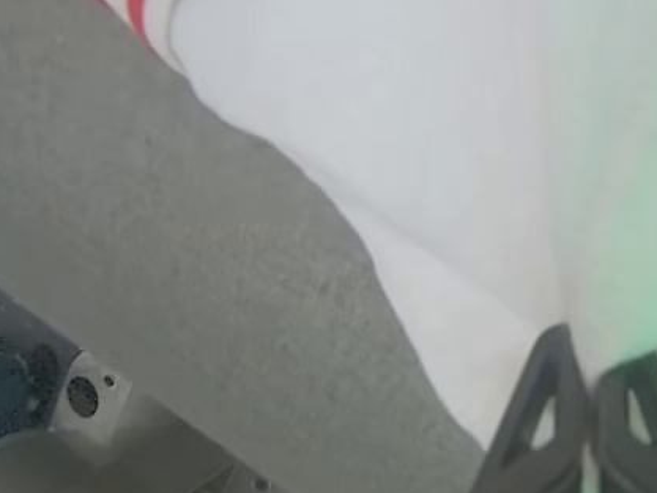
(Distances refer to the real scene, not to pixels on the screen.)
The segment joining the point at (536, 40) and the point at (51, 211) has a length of 15 centimeters.
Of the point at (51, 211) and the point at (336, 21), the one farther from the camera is the point at (51, 211).
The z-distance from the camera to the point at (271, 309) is 20 centimeters.
